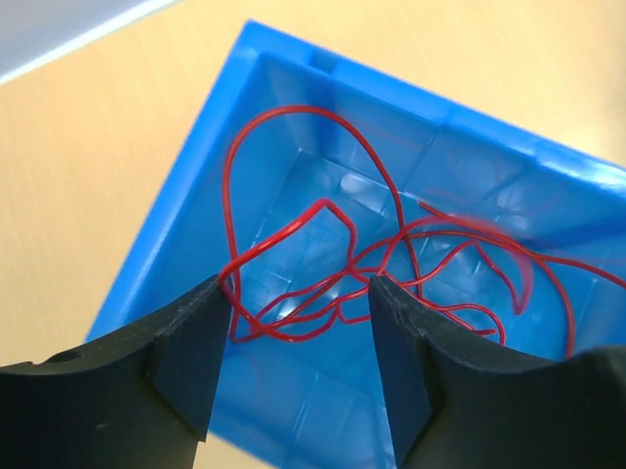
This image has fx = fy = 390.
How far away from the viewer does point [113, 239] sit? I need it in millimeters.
Approx. 272 millimeters.
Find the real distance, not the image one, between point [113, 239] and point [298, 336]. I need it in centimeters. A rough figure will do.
Approx. 15 centimeters.
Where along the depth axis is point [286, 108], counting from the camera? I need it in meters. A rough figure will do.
Approx. 0.17 meters.
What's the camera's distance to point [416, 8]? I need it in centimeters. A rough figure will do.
Approx. 27 centimeters.
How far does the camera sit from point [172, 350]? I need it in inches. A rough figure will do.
Approx. 4 inches.
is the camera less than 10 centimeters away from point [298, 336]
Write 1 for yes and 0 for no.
0
